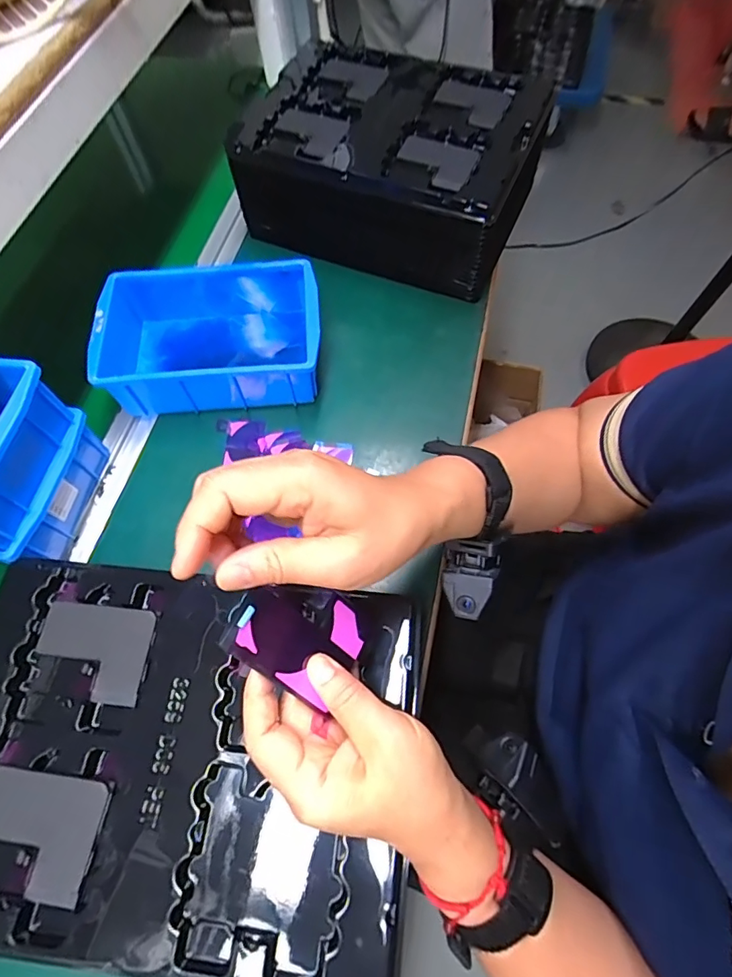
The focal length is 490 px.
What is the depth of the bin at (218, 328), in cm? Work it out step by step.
Edges: (87, 348), (320, 330)
Actual size ≈ 23.2 cm
Size in pixels = √((320 − 87)² + (348 − 330)²) = 234 px
Depth = focal length × actual size / size in pixels = 490 × 23.2 / 234 = 48.6 cm
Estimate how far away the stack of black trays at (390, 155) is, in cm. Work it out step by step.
Edges: (237, 122), (525, 203)
Actual size ≈ 34.2 cm
Size in pixels = √((525 − 237)² + (203 − 122)²) = 299 px
Depth = focal length × actual size / size in pixels = 490 × 34.2 / 299 = 56.0 cm
